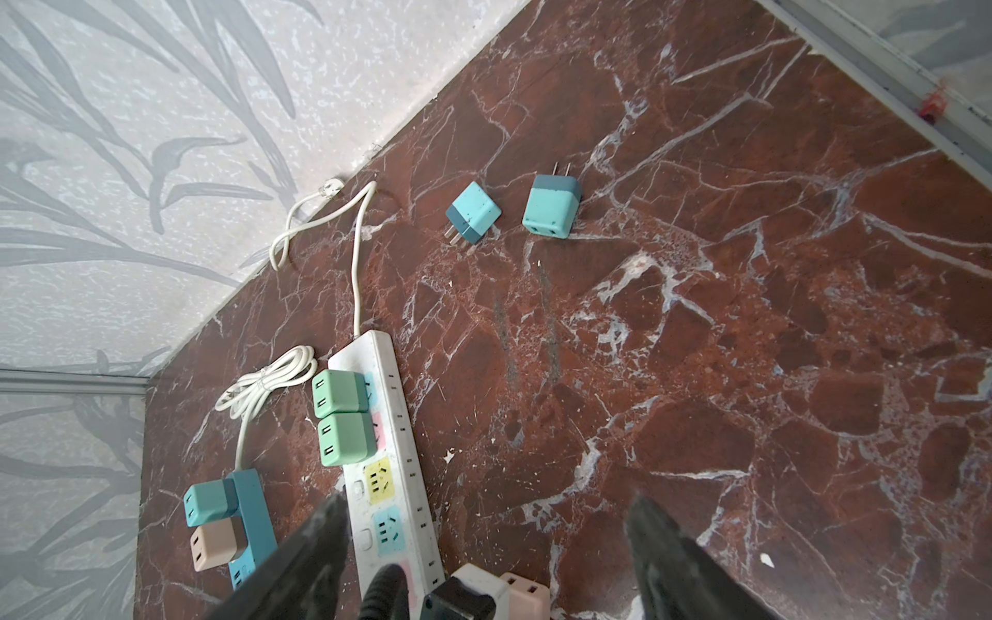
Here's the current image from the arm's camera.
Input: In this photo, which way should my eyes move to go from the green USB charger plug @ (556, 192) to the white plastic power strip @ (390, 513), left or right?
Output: left
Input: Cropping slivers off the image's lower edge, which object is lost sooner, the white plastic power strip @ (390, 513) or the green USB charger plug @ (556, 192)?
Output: the white plastic power strip
